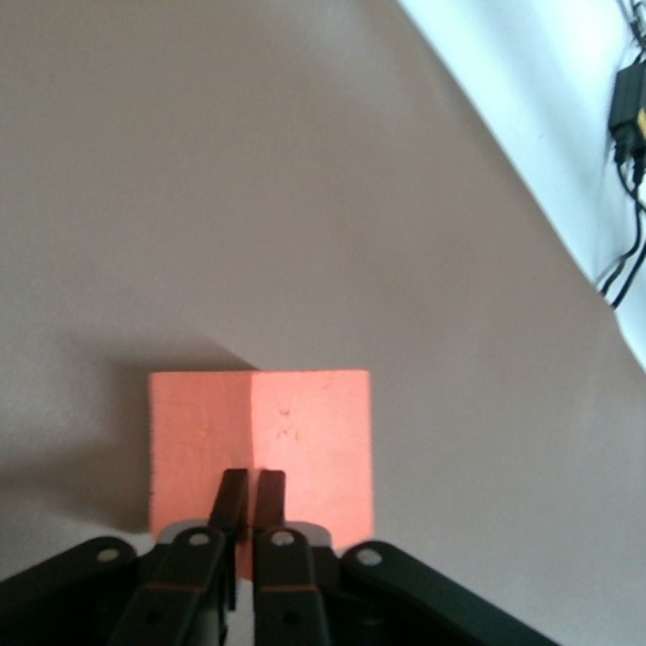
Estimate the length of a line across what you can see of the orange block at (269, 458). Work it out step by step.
Actual size ≈ 8.0 cm
Opposite edges: (152, 458), (370, 458)
Size in pixels = 370 - 152 = 218 px
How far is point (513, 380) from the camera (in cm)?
37.6
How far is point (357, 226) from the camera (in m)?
0.282
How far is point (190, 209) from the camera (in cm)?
21.6
